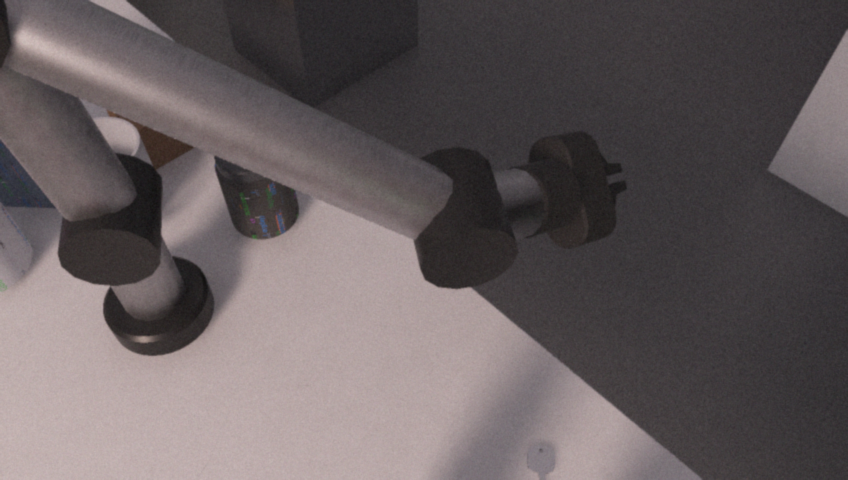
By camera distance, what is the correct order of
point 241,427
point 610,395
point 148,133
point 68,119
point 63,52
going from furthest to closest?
1. point 610,395
2. point 148,133
3. point 241,427
4. point 68,119
5. point 63,52

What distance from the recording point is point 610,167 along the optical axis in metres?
0.682

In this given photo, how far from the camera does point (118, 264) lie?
59.0cm

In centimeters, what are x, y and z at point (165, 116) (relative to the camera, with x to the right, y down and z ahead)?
(-16.7, -8.0, 45.9)

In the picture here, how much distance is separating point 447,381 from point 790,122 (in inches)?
64.49

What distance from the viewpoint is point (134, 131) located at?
2.473ft

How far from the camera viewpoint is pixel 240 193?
2.361 feet

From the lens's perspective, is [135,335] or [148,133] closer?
[135,335]

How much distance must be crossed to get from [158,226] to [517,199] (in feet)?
0.989

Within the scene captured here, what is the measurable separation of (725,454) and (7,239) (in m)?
1.261

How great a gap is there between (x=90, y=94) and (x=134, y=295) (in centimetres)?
25.2

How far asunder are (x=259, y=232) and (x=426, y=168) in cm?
29.9

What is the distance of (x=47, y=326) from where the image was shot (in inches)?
28.31

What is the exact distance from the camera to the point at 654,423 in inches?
55.22

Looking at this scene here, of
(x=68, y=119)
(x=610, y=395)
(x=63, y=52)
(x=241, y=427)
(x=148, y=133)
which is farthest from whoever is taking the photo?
(x=610, y=395)

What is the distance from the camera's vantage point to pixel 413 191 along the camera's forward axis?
52.2 centimetres

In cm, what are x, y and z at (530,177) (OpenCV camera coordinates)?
(8.9, -5.2, 59.2)

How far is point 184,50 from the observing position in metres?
0.465

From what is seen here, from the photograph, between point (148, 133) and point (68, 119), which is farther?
point (148, 133)

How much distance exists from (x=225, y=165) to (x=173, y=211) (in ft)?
0.470

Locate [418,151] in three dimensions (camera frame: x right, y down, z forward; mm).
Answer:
(-14, -231, 1850)

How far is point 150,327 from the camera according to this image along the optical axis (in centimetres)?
67.9

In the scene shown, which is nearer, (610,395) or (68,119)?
(68,119)
